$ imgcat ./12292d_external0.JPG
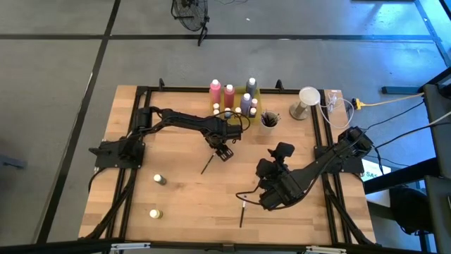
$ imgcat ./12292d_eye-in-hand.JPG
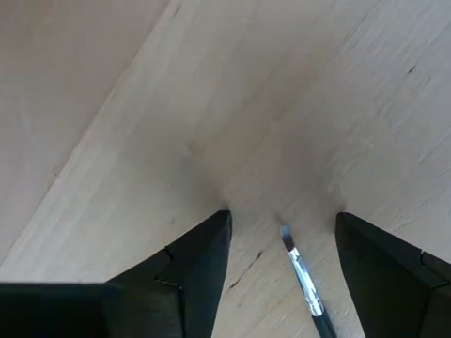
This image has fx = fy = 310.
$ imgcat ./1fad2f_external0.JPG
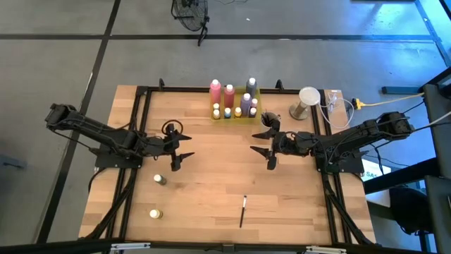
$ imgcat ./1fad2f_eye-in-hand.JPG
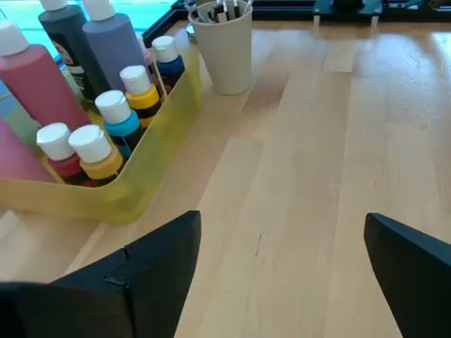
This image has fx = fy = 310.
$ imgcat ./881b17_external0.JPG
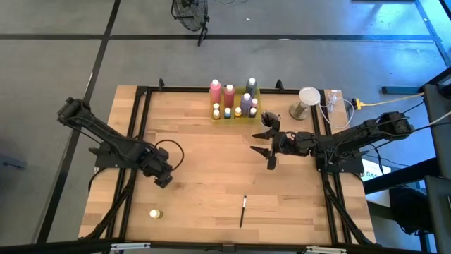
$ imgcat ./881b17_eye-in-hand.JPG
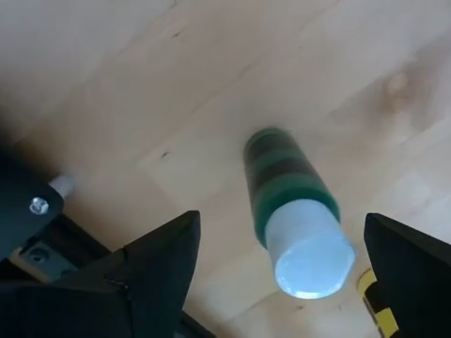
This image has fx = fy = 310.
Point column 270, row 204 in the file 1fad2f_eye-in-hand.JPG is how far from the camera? 30.6 cm.
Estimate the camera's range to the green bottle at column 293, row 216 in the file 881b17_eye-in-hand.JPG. 10.0 cm.
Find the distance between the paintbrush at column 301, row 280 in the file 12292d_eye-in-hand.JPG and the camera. 10.1 cm.
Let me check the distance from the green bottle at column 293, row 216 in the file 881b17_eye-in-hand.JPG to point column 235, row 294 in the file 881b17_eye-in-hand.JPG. 14.9 cm.
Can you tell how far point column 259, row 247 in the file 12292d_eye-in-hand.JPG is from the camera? 9.8 cm.
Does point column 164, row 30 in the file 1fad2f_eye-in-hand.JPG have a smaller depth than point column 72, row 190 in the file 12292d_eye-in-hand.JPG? No.
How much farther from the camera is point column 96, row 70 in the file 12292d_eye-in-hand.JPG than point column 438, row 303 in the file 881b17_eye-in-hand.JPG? 2.2 cm.
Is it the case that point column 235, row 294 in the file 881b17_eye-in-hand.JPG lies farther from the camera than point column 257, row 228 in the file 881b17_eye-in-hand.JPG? Yes.
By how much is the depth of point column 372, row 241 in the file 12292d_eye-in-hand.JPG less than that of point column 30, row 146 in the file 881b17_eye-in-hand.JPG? 10.4 cm.
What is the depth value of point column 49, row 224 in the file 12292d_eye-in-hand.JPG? 10.3 cm.
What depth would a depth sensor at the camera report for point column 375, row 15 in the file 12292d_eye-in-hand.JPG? 7.5 cm.
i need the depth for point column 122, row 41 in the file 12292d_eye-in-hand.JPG 8.4 cm.
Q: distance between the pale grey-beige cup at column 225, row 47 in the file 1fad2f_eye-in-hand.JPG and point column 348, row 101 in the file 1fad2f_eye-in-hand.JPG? 18.1 cm.
